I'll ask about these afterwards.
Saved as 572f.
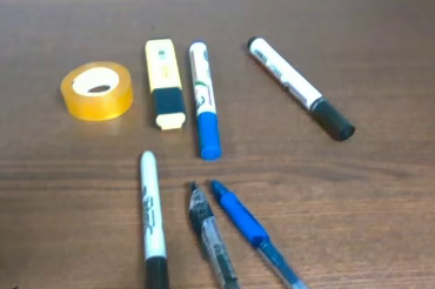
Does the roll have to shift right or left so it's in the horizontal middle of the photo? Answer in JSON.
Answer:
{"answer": "right"}
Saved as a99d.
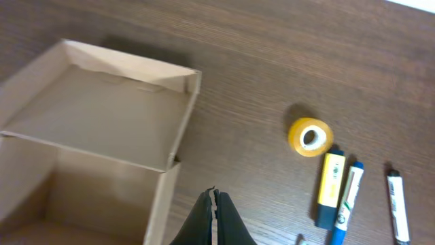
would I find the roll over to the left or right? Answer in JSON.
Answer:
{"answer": "right"}
